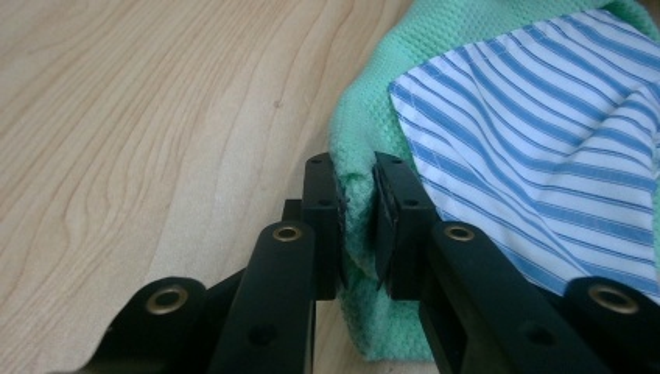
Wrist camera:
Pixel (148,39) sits 0.165 m from the camera.
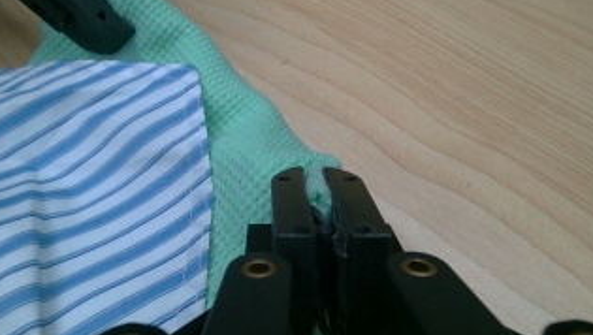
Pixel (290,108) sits 0.170 m from the camera.
